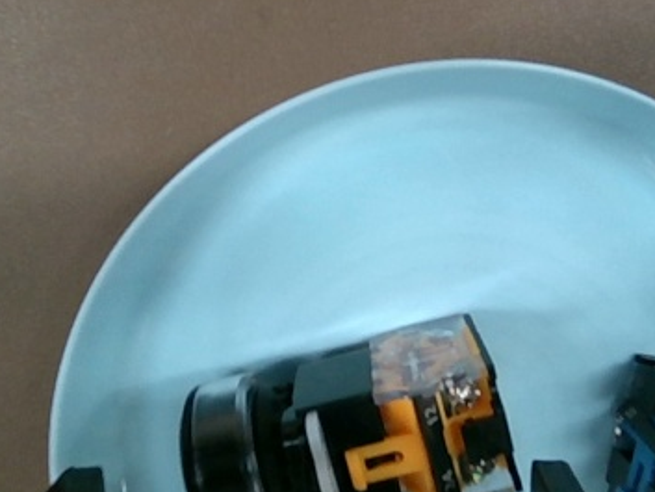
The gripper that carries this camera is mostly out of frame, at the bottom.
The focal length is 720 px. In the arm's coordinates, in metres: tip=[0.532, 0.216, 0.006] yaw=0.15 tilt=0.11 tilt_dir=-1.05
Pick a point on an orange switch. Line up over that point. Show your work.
Orange switch: pixel (362, 431)
Spot straight below the gripper: (322, 478)
Gap right in the image ~ 0.009 m
Gap up in the image ~ 0.020 m
Image right, in the arm's axes = (cos(yaw), sin(yaw)) = (cos(0.15), sin(0.15)) = (0.989, 0.149)
Image up, in the arm's axes = (-sin(yaw), cos(yaw)) = (-0.149, 0.989)
Move = gap right * image right + gap up * image up = 0.009 * (0.989, 0.149) + 0.020 * (-0.149, 0.989) = (0.006, 0.021) m
New position = tip + move = (0.532, 0.216) + (0.006, 0.021) = (0.538, 0.237) m
Distance to move = sqrt(0.006**2 + 0.021**2) = 0.022 m
Lined up before moving (within 0.02 m)? 0.022 >= 0.02, so no
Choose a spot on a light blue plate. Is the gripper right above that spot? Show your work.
Light blue plate: pixel (511, 199)
Spot straight below the gripper: (322, 478)
Gap right in the image ~ 0.046 m
Gap up in the image ~ 0.060 m
Image right, in the arm's axes = (cos(yaw), sin(yaw)) = (cos(0.15), sin(0.15)) = (0.989, 0.149)
Image up, in the arm's axes = (-sin(yaw), cos(yaw)) = (-0.149, 0.989)
Move = gap right * image right + gap up * image up = 0.046 * (0.989, 0.149) + 0.060 * (-0.149, 0.989) = (0.037, 0.066) m
New position = tip + move = (0.532, 0.216) + (0.037, 0.066) = (0.569, 0.282) m
Distance to move = sqrt(0.037**2 + 0.066**2) = 0.076 m
Lined up (within 0.02 m)? 0.076 >= 0.02, so no
